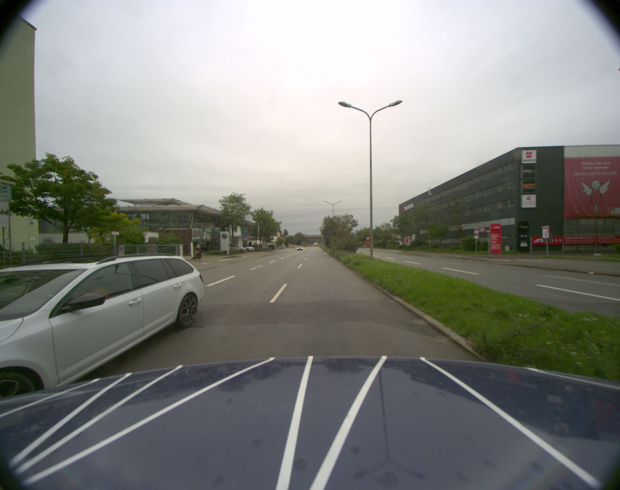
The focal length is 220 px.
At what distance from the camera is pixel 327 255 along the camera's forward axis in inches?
1100

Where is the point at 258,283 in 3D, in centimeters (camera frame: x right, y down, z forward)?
(-237, 161, 975)

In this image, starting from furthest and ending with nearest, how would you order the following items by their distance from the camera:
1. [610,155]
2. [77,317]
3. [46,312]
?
[610,155], [46,312], [77,317]

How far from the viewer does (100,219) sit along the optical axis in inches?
534

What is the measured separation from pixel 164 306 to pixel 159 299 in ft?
0.53

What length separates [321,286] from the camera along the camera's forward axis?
852 cm

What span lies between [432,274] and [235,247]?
39155mm

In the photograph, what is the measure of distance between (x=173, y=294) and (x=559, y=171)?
38521 mm

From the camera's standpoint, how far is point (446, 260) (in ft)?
63.0

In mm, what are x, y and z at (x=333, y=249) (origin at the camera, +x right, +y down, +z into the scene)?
(2740, 254, 26543)

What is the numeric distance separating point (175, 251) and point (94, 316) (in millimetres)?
23161

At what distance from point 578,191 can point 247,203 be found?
147ft

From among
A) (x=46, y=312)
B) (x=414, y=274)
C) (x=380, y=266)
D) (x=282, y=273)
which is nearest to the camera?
(x=46, y=312)

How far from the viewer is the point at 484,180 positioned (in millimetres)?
30147

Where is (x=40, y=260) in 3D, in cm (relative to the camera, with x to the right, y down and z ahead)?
(-1349, 66, 1085)

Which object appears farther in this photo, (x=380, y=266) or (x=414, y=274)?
(x=380, y=266)

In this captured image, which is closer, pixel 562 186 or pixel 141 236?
pixel 141 236

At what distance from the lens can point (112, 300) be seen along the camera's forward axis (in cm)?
313

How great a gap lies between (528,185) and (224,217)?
41.1 m

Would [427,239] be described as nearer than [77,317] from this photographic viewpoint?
No

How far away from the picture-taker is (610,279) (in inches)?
360

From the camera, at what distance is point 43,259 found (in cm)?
1079

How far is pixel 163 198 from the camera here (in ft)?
137
